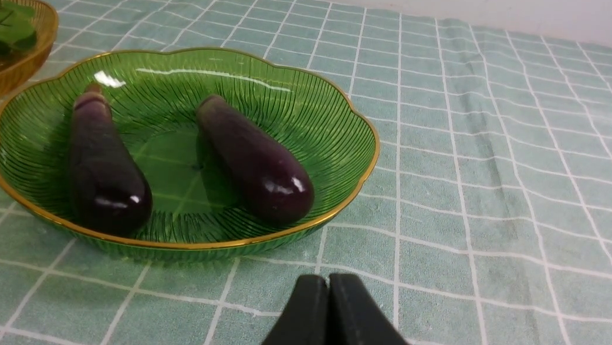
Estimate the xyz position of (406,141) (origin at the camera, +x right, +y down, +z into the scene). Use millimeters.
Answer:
(87, -27, 462)

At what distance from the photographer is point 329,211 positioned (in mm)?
308

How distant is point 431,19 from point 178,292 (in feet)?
1.892

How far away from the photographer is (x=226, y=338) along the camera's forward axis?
27.6 centimetres

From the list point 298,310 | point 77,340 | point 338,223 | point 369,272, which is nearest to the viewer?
point 298,310

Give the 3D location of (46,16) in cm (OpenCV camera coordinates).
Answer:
(-23.8, -14.3, 49.4)

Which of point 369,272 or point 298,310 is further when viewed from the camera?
point 369,272

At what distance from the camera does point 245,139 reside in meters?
0.355

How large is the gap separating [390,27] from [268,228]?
44.1cm

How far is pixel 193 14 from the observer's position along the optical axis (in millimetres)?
665

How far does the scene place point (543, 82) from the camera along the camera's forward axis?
598 mm

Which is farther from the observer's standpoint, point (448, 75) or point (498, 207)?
point (448, 75)

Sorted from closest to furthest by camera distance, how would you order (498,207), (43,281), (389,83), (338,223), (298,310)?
1. (298,310)
2. (43,281)
3. (338,223)
4. (498,207)
5. (389,83)

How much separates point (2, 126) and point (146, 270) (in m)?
0.131

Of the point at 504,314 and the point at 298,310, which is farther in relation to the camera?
the point at 504,314

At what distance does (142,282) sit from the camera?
11.85 inches

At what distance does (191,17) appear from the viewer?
2.154 feet

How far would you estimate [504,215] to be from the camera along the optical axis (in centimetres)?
38.7

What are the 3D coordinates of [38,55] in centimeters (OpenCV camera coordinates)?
(-21.5, -9.4, 43.4)

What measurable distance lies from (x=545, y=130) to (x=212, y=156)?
0.321m

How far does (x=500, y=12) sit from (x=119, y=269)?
631mm

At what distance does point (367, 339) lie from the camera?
3.37 inches

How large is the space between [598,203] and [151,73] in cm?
37.1
